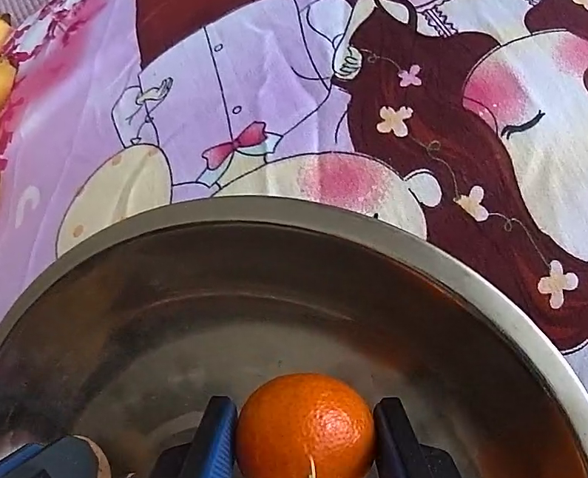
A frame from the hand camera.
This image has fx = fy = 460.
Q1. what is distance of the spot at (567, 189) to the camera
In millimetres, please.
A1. Approx. 131 mm

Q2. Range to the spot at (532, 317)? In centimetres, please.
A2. Approx. 12.3 cm

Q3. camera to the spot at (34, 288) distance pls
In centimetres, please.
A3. Approx. 14.4 cm

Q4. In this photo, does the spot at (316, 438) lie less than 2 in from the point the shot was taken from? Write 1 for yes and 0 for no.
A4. 0

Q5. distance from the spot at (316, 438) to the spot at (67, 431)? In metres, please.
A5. Approx. 0.117 m

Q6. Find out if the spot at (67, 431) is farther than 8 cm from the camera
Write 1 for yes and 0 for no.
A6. 1

